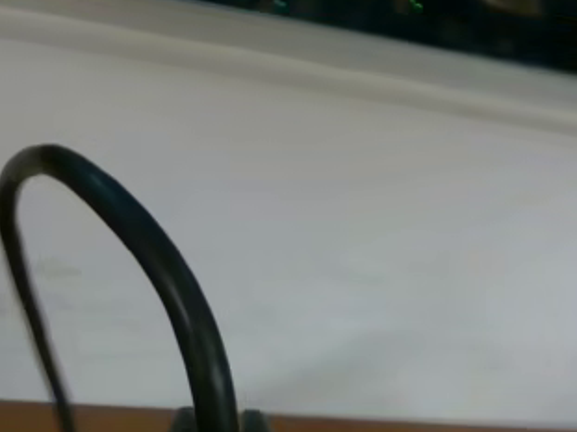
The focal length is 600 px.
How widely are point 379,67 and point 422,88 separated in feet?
0.119

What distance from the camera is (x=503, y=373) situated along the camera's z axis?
26.33 inches

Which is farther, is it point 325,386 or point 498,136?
point 325,386

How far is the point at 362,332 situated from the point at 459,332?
10.2 cm

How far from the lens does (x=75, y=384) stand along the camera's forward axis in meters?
0.558

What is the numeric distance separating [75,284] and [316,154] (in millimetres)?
227

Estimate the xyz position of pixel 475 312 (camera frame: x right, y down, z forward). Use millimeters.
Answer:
(181, 94, 604)

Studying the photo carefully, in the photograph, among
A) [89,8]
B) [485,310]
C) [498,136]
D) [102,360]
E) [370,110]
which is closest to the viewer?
[89,8]

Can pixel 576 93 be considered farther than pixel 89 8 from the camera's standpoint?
Yes

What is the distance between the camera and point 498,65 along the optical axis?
1.584 ft

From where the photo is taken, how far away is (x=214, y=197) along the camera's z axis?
0.470m

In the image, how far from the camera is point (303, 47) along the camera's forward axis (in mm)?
432

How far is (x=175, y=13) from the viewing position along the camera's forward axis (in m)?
0.407

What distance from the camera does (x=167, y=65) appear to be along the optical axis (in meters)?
0.408

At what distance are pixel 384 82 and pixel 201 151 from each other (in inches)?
5.62

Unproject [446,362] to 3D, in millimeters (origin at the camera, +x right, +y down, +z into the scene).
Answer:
(162, 153, 641)

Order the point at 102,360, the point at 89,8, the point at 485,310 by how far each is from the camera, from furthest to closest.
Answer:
the point at 485,310 → the point at 102,360 → the point at 89,8

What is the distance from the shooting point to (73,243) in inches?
18.47

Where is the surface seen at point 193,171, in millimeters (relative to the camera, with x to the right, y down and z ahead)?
(-73, -34, 454)

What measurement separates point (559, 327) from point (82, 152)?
50.3cm

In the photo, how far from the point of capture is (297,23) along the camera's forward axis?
0.439 m

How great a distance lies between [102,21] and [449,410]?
55.3 centimetres

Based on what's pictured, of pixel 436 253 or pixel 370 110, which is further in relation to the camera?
pixel 436 253
